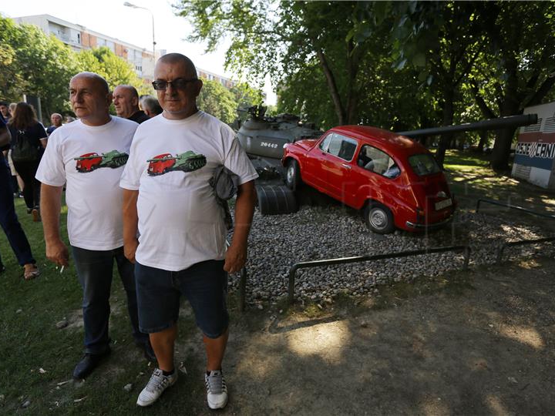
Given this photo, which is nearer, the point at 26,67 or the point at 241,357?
the point at 241,357

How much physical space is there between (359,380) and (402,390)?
0.35 metres

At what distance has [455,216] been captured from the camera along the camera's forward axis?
7807mm

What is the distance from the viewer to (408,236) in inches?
247

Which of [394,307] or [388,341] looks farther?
[394,307]

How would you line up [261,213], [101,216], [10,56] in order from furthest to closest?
[10,56] > [261,213] > [101,216]

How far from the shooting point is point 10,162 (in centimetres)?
945

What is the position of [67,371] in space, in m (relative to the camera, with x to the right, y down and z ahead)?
(-1.79, 1.40, 2.91)

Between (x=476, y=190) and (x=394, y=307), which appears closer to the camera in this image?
(x=394, y=307)

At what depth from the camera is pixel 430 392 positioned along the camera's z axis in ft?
8.76

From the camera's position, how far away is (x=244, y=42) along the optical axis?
14965 mm

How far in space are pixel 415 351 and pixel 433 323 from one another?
0.63 metres

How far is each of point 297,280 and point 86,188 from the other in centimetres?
294

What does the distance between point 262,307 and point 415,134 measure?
236 inches

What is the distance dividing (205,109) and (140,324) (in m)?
62.0

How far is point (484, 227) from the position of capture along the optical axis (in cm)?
703

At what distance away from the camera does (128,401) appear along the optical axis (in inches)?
101

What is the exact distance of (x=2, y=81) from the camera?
26.9 meters

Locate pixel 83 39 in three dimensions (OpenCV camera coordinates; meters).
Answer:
(-32.48, -28.29, 57.19)

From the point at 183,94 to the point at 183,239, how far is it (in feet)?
2.90

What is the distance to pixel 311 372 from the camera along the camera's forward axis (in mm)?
2872

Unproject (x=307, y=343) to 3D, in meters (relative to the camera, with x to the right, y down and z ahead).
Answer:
(0.29, 1.33, 3.25)

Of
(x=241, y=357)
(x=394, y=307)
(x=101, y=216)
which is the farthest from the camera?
(x=394, y=307)
